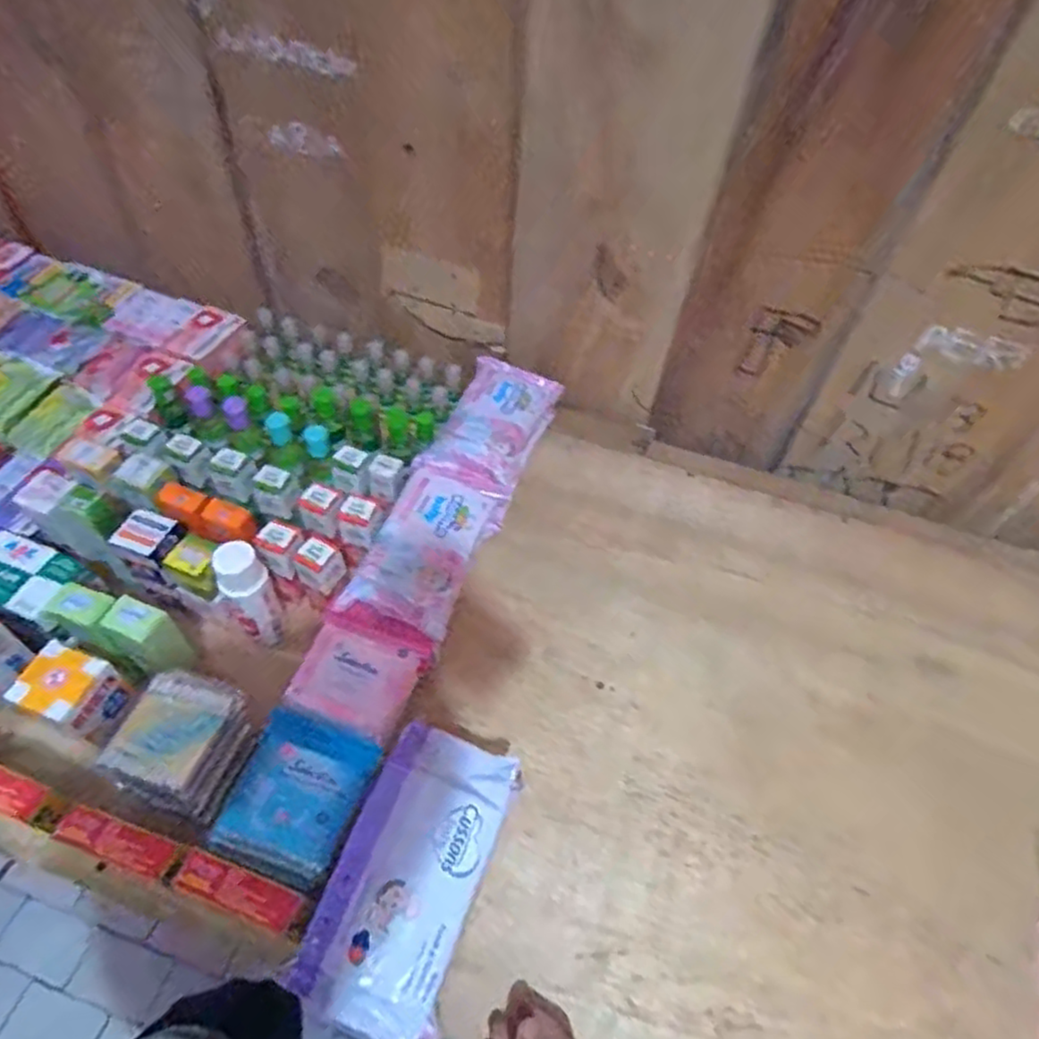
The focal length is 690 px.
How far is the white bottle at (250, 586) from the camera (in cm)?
61.6
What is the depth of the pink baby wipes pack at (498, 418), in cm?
78.9
